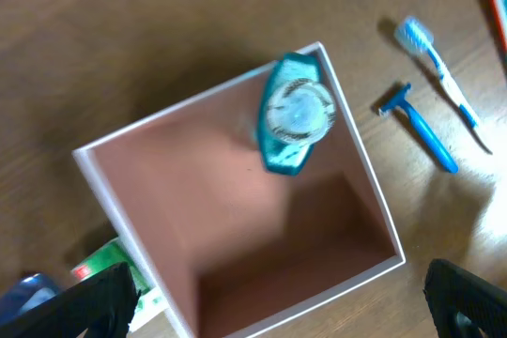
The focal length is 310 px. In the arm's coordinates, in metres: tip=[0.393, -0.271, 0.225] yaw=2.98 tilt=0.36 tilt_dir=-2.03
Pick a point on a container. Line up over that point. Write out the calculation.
Container: at (218, 216)
Spot straight below the gripper: (261, 177)
Gap right in the picture ≈ -0.046 m
Gap up in the picture ≈ -0.042 m
Picture right, in the arm's axes = (cos(yaw), sin(yaw)) = (cos(2.98), sin(2.98)) = (-0.987, 0.161)
Picture up, in the arm's axes = (-sin(yaw), cos(yaw)) = (-0.161, -0.987)
Move = gap right × picture right + gap up × picture up = -0.046 × (-0.987, 0.161) + (-0.042) × (-0.161, -0.987) = (0.052, 0.034) m
Goal = tip + move = (0.393, -0.271) + (0.052, 0.034) = (0.445, -0.237) m
Distance to move = √(0.052² + 0.034²) = 0.062 m
Lined up before the move (within 0.02 m)? 0.062 ≥ 0.02, so no
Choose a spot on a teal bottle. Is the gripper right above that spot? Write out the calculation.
Teal bottle: at (294, 113)
Spot straight below the gripper: (261, 177)
Gap right in the picture ≈ 0.009 m
Gap up in the picture ≈ 0.054 m
Picture right, in the arm's axes = (cos(yaw), sin(yaw)) = (cos(2.98), sin(2.98)) = (-0.987, 0.161)
Picture up, in the arm's axes = (-sin(yaw), cos(yaw)) = (-0.161, -0.987)
Move = gap right × picture right + gap up × picture up = 0.009 × (-0.987, 0.161) + 0.054 × (-0.161, -0.987) = (-0.018, -0.052) m
Goal = tip + move = (0.393, -0.271) + (-0.018, -0.052) = (0.375, -0.323) m
Distance to move = √((-0.018)² + (-0.052)²) = 0.055 m
Lined up (within 0.02 m)? 0.055 ≥ 0.02, so no
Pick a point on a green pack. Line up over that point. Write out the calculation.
Green pack: at (109, 255)
Spot straight below the gripper: (261, 177)
Gap right in the picture ≈ -0.148 m
Gap up in the picture ≈ -0.072 m
Picture right, in the arm's axes = (cos(yaw), sin(yaw)) = (cos(2.98), sin(2.98)) = (-0.987, 0.161)
Picture up, in the arm's axes = (-sin(yaw), cos(yaw)) = (-0.161, -0.987)
Move = gap right × picture right + gap up × picture up = -0.148 × (-0.987, 0.161) + (-0.072) × (-0.161, -0.987) = (0.158, 0.047) m
Goal = tip + move = (0.393, -0.271) + (0.158, 0.047) = (0.551, -0.224) m
Distance to move = √(0.158² + 0.047²) = 0.165 m
Lined up before the move (within 0.02 m)? 0.165 ≥ 0.02, so no
